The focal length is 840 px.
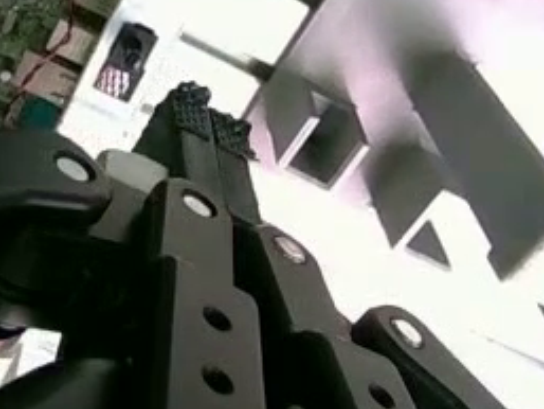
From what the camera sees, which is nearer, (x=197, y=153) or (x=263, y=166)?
(x=197, y=153)

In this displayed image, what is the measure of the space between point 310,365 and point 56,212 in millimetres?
36

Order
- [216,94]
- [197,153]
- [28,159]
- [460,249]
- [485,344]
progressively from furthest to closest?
1. [485,344]
2. [460,249]
3. [216,94]
4. [197,153]
5. [28,159]

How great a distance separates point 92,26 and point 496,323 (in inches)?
11.21

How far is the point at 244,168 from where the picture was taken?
5.89 inches

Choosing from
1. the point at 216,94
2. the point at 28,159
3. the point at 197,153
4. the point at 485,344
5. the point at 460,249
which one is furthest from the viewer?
the point at 485,344

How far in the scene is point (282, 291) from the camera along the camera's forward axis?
0.114 metres

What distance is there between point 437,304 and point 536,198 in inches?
7.57

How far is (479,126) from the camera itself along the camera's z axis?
348mm

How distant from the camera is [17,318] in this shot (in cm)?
10.4

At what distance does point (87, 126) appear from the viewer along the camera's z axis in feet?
0.682

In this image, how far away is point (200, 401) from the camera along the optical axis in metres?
0.079

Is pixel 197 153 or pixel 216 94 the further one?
pixel 216 94

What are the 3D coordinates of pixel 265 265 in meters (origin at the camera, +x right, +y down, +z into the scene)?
(-0.001, 0.009, 0.120)

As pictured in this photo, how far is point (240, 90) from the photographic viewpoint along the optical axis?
0.393 m

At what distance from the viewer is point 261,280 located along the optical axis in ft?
0.389

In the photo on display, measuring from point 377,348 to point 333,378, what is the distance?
0.024 meters

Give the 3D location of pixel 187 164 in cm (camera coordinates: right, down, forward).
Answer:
(-1.4, -0.7, 13.9)

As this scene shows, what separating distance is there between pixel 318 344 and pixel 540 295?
0.200 meters

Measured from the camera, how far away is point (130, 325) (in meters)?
0.099

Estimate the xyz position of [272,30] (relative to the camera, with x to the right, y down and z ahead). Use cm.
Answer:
(-0.1, -7.7, 37.9)

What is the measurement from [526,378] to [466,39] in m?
0.221
